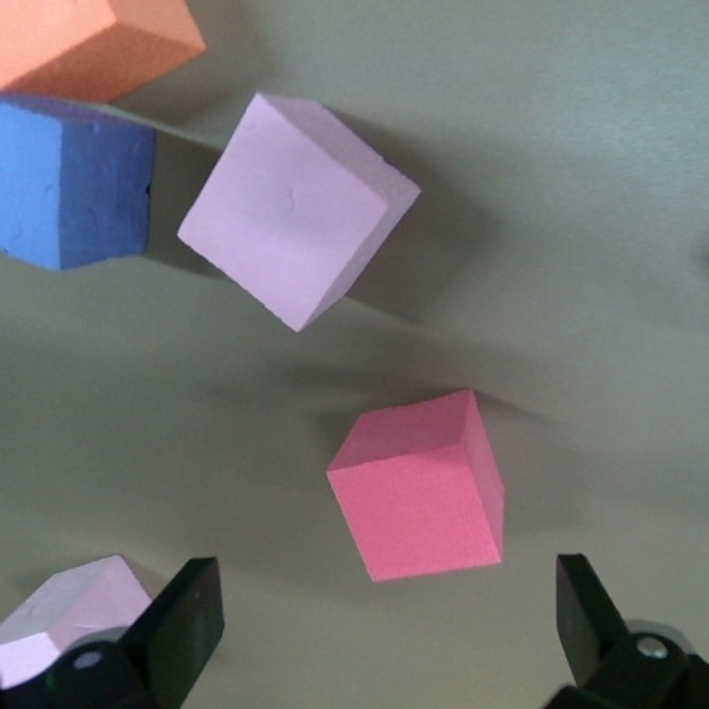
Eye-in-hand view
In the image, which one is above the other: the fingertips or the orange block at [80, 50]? In the image, the orange block at [80, 50] is above the fingertips.
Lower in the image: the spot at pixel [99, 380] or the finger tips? The finger tips are lower in the image.
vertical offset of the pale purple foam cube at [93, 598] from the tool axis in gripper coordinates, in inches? The gripper should go 4.1 inches down.
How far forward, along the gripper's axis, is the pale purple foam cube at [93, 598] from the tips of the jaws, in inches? 6.5 inches along the approach axis.
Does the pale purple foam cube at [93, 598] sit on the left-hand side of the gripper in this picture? yep
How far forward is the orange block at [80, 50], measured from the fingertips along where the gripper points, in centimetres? The orange block at [80, 50]: 6.1 centimetres.
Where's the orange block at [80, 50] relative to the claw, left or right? left
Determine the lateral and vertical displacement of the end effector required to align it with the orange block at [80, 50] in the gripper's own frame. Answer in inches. Move the gripper 4.5 inches left and 6.5 inches up.
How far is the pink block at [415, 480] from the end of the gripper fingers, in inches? approx 2.8 inches
